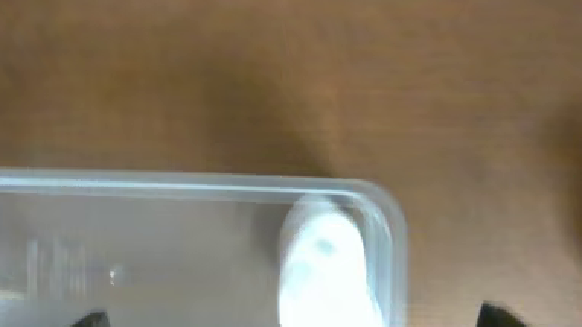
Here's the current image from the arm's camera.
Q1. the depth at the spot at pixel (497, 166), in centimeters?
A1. 30.6 centimeters

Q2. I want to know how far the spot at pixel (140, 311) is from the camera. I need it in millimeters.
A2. 317 millimeters

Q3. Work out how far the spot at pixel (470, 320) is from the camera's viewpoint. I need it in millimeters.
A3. 311 millimeters

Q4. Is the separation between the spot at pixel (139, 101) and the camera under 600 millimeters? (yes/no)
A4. yes

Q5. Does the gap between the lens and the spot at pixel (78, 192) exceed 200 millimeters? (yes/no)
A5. yes

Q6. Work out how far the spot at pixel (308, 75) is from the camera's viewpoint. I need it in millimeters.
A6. 308 millimeters

